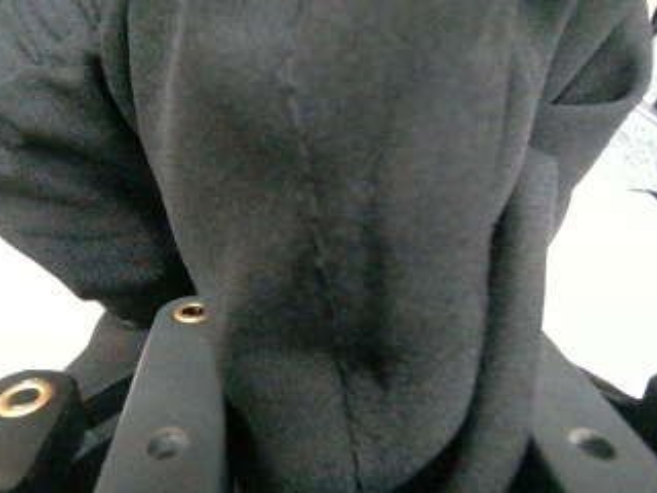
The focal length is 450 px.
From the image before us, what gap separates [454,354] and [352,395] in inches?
0.56

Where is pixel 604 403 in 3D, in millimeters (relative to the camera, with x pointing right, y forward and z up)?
(39, 67, -23)

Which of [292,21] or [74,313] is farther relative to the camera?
[74,313]

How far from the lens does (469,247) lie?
5.6cm

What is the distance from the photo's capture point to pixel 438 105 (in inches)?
2.02

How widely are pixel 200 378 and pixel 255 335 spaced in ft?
0.048

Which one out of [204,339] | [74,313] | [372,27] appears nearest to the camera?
[372,27]

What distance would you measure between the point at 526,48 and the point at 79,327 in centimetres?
15.6

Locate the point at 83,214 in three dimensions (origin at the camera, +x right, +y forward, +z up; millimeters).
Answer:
(-54, 94, 7)

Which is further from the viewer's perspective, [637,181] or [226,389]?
[637,181]

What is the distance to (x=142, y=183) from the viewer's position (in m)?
0.095

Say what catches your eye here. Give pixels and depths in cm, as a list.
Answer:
- dark cloth (348, 185): 5.3 cm

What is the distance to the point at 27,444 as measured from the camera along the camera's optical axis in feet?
0.178

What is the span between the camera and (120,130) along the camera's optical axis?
0.089 metres

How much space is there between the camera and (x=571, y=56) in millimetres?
71

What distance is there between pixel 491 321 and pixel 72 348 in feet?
0.468

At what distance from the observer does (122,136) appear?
0.090 m

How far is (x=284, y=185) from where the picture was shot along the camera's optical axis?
0.054m
